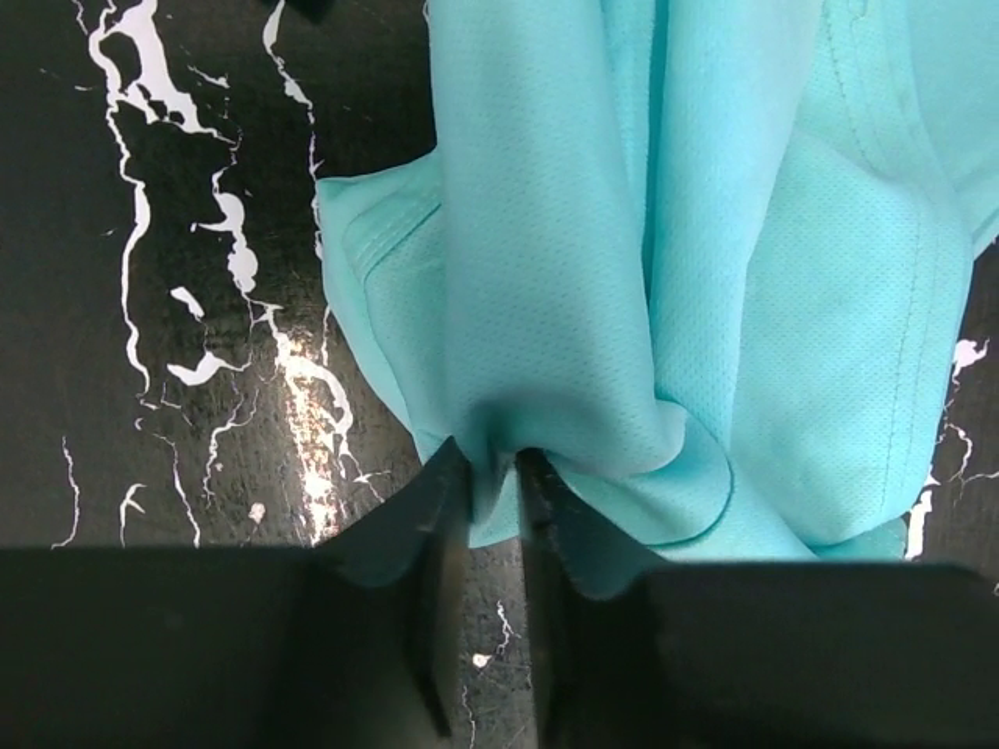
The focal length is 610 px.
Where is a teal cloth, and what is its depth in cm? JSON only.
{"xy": [681, 242], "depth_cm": 14.0}
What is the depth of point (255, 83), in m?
0.17
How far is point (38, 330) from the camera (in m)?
0.18
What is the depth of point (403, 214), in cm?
15.9
